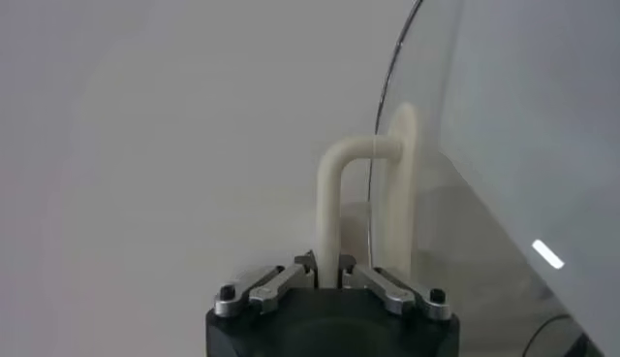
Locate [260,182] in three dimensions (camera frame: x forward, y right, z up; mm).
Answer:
(520, -84, -5)

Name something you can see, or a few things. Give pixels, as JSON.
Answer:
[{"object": "curved white handle", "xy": [334, 200]}, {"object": "white disc", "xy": [402, 195]}]

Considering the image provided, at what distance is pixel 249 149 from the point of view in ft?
1.662

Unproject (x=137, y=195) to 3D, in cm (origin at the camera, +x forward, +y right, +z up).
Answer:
(51.9, -28.6, -2.5)

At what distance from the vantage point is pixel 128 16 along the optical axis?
462 millimetres

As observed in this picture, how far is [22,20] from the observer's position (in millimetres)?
461

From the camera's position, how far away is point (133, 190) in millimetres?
518

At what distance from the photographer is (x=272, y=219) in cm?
53.6

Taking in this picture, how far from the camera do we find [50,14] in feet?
1.505

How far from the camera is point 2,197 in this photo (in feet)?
1.688

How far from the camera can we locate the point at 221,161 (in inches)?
20.07
